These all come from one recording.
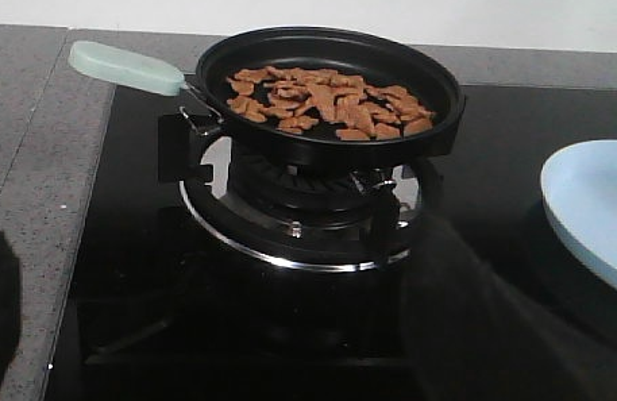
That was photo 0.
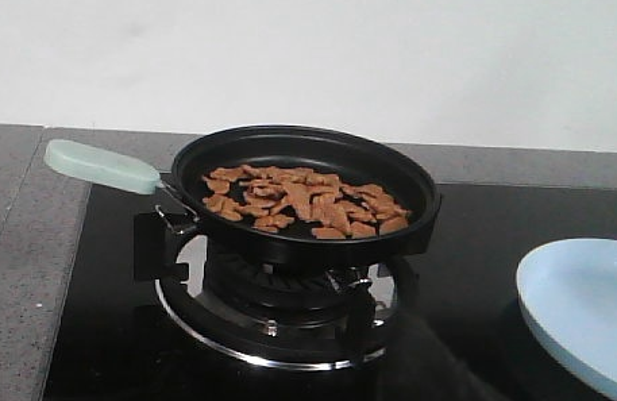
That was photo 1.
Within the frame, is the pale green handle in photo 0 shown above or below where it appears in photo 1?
above
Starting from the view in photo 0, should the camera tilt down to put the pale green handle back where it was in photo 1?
no
